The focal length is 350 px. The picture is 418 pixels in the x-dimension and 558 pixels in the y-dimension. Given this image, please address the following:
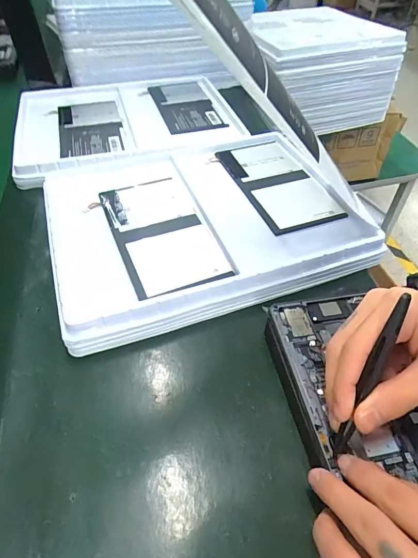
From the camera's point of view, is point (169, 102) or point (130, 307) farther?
point (169, 102)

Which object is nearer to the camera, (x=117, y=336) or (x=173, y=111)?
(x=117, y=336)

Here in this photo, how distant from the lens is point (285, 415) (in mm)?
271

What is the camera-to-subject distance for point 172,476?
246 mm

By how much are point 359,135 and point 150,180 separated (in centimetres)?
55.4

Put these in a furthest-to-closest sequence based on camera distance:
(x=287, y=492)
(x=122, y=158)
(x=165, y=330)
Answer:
1. (x=122, y=158)
2. (x=165, y=330)
3. (x=287, y=492)

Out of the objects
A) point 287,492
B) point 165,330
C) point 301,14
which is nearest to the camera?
point 287,492

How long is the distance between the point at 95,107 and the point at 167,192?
10.27 inches

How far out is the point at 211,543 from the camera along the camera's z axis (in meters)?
0.222

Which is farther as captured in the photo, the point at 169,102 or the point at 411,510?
the point at 169,102

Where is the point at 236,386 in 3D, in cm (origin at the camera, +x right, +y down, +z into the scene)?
(2.3, 8.8, 29.0)

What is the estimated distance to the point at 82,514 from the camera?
9.06 inches

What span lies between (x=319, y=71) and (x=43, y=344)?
625 mm

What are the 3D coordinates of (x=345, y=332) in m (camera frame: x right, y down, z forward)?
(0.094, 0.037, 0.242)

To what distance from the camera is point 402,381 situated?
0.213 meters

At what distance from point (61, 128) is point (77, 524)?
497 mm

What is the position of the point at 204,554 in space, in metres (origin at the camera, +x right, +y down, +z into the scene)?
(-0.003, 0.171, 0.219)

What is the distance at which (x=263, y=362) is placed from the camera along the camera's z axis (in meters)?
0.308

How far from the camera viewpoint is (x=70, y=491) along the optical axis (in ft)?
0.781

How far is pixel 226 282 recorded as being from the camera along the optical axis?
0.319 m

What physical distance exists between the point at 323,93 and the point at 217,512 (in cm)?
68.9

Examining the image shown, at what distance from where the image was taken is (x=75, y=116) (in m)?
0.542

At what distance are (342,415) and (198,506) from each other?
0.371ft
